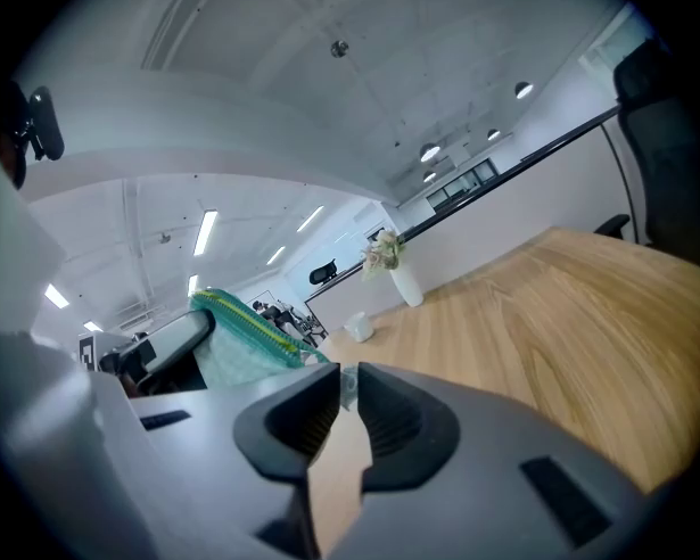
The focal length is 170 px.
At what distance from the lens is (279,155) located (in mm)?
1298

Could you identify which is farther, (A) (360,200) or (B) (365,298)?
(A) (360,200)

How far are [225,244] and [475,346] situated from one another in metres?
4.998

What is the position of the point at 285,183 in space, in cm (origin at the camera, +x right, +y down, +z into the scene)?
(-142.9, -211.6, 332.2)

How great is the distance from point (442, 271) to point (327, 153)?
8.255 ft

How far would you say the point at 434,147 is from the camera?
2.734 m

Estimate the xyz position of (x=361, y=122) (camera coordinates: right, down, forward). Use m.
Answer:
(0.227, -3.072, 2.603)

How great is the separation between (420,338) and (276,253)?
5800 millimetres

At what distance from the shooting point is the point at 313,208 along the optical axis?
479.7 centimetres

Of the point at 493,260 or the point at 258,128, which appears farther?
the point at 258,128

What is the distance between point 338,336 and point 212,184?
3.274m

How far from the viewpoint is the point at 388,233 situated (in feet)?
1.876

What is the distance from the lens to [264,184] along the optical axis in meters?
3.009

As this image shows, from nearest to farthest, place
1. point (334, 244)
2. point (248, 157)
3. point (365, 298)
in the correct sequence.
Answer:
point (365, 298), point (248, 157), point (334, 244)

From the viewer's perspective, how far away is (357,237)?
488.9cm

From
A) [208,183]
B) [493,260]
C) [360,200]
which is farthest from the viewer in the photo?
[360,200]

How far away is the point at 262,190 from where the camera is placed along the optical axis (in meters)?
3.117

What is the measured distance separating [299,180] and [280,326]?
1.672m

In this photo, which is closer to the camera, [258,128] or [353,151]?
[258,128]

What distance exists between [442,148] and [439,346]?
21.033 feet

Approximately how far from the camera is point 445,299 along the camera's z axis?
54.4 centimetres

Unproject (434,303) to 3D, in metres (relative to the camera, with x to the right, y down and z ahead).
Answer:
(0.303, 0.085, 0.577)

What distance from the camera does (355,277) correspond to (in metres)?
0.822
